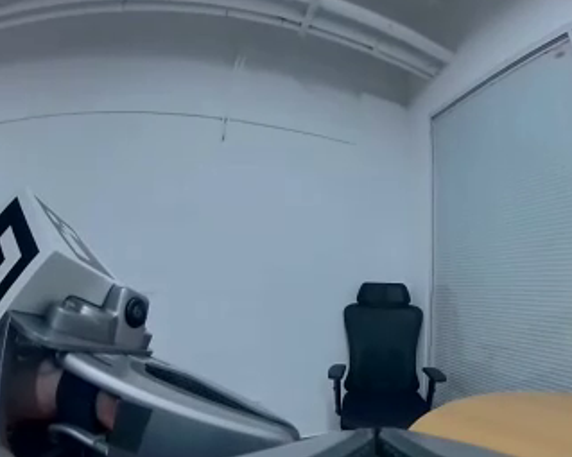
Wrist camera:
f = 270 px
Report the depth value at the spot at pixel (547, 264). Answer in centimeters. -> The depth of the spot at pixel (547, 264) is 79.4 centimeters.
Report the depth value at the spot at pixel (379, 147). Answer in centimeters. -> The depth of the spot at pixel (379, 147) is 193.2 centimeters.
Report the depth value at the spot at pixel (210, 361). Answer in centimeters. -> The depth of the spot at pixel (210, 361) is 152.1 centimeters.
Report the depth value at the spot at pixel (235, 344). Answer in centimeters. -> The depth of the spot at pixel (235, 344) is 155.9 centimeters.
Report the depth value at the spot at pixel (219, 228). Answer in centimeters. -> The depth of the spot at pixel (219, 228) is 168.2 centimeters.
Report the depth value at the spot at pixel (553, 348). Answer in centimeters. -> The depth of the spot at pixel (553, 348) is 67.3 centimeters.
